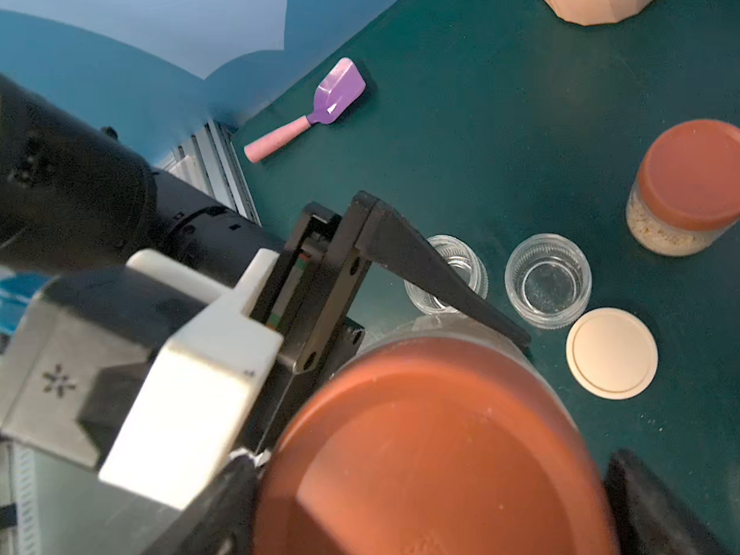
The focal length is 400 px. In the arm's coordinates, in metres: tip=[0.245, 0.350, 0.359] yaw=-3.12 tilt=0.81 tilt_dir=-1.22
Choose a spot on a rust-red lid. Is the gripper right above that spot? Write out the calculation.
Rust-red lid: pixel (421, 461)
Going straight down, the gripper lands at: (421, 479)
Gap right in the image ≈ 0.007 m
Gap up in the image ≈ 0.007 m
Image right, in the arm's axes = (cos(yaw), sin(yaw)) = (cos(-3.12), sin(-3.12)) = (-1.000, -0.022)
Image up, in the arm's axes = (-sin(yaw), cos(yaw)) = (0.022, -1.000)
Move = gap right × image right + gap up × image up = 0.007 × (-1.000, -0.022) + 0.007 × (0.022, -1.000) = (-0.007, -0.007) m
New position = tip + move = (0.245, 0.350) + (-0.007, -0.007) = (0.238, 0.343) m
Length of the move = √((-0.007)² + (-0.007)²) = 0.010 m
Lined up (within 0.02 m)? 0.010 < 0.02, so yes
